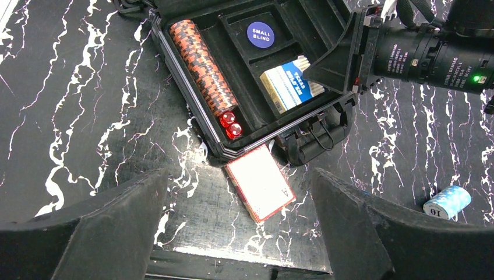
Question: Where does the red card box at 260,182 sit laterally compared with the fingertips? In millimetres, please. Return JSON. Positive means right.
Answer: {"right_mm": 27}

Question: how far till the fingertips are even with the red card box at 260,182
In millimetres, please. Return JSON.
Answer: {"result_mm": 99}

